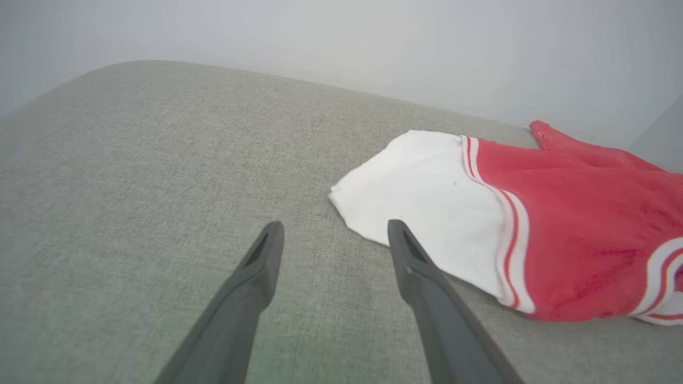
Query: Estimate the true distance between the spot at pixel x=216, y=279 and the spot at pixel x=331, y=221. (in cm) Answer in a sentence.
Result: The spot at pixel x=216, y=279 and the spot at pixel x=331, y=221 sit about 7 centimeters from each other.
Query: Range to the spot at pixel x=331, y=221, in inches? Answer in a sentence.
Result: The camera is separated from the spot at pixel x=331, y=221 by 7 inches.
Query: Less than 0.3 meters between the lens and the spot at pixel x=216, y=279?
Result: yes
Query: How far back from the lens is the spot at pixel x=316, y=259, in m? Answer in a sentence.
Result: The spot at pixel x=316, y=259 is at a depth of 0.15 meters.
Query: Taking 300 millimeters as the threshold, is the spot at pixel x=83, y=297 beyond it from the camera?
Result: no
